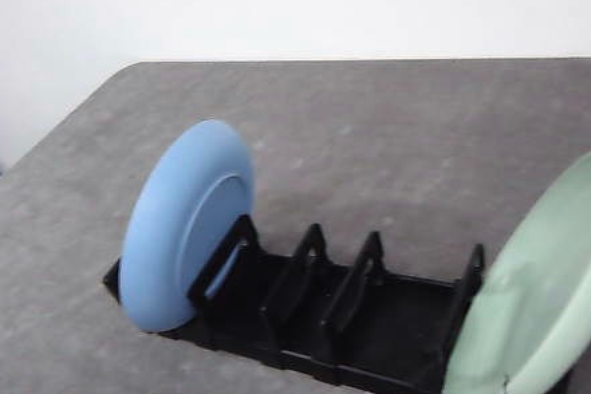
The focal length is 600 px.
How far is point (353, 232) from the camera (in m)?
0.62
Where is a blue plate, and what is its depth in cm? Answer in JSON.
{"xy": [197, 188], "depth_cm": 47.9}
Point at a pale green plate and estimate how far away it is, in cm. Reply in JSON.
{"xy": [555, 280], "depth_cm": 43.2}
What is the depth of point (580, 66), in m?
0.68
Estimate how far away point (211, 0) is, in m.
0.91
